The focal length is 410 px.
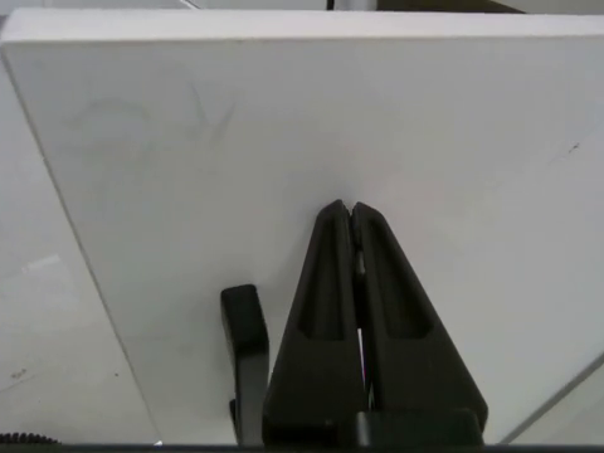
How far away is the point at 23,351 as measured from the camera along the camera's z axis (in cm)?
79.4

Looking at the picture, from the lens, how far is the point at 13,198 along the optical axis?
106.5cm

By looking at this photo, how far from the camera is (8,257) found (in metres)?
0.936

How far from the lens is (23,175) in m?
1.132

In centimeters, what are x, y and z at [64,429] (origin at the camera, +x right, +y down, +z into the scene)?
(-39.2, 33.7, 69.3)

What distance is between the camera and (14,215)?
3.365 feet

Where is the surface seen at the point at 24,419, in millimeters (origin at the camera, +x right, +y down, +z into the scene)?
(-459, 321, 697)

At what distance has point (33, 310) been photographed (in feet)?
2.827

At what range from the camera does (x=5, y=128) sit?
1268 mm

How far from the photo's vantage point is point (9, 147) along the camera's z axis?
120.8cm
